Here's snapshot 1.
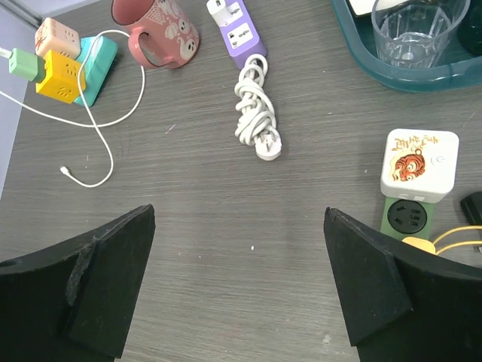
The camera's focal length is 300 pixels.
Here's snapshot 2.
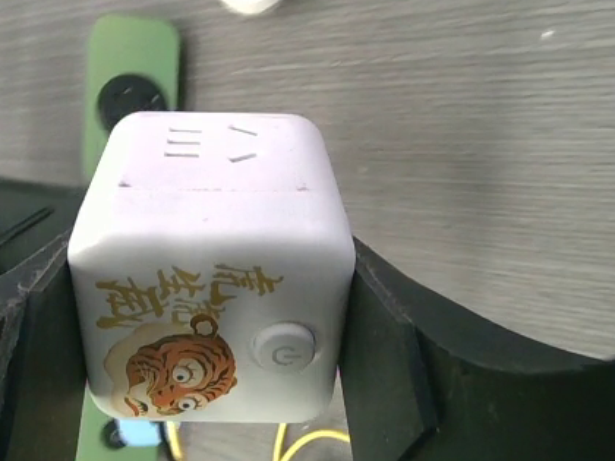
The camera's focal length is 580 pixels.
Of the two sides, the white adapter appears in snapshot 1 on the right.
